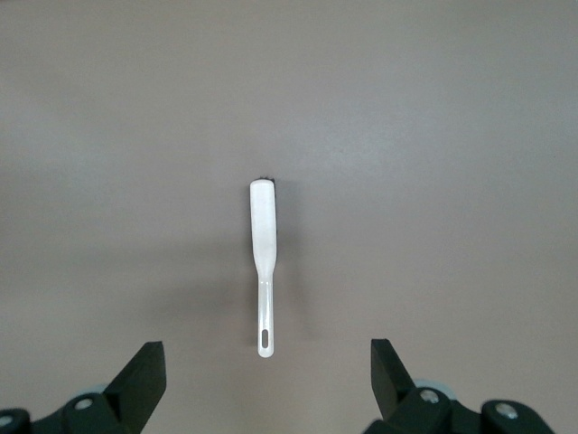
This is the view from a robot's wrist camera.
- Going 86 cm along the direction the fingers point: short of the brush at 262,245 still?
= No
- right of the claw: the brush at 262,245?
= No
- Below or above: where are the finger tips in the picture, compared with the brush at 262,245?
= Below
